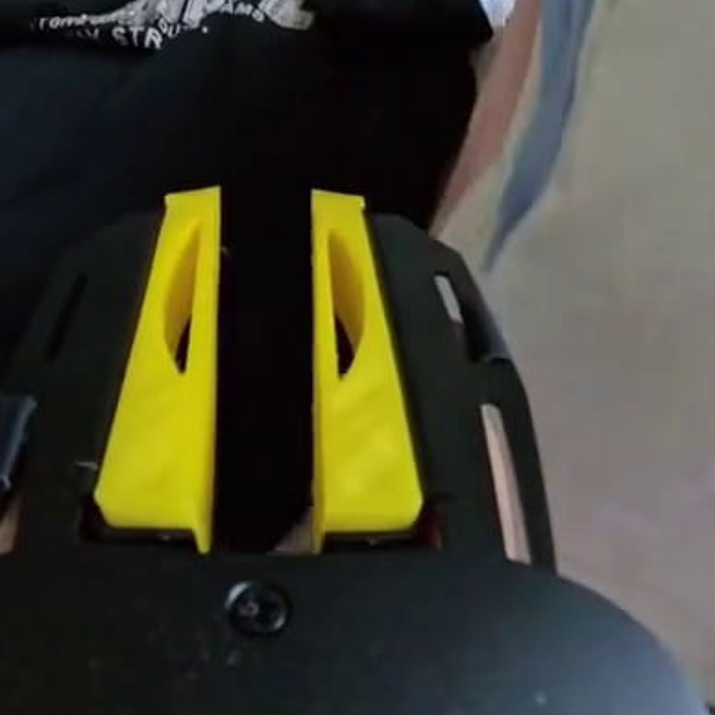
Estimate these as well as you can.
[INFO] deeper of the surface at (6, 642) and the surface at (17, 424): The surface at (17, 424).
[INFO] nearer of the surface at (67, 117) and the surface at (183, 466): The surface at (183, 466).
[INFO] the surface at (122, 327) camera distance: 8 cm.
[INFO] dist the surface at (67, 117) to the surface at (85, 449): 41 cm.
[INFO] the surface at (85, 449) vs the surface at (586, 444) farther: The surface at (586, 444).
[INFO] true distance the surface at (183, 466) to the surface at (6, 642): 3 cm.
[INFO] range the surface at (122, 327) to the surface at (17, 424): 2 cm.
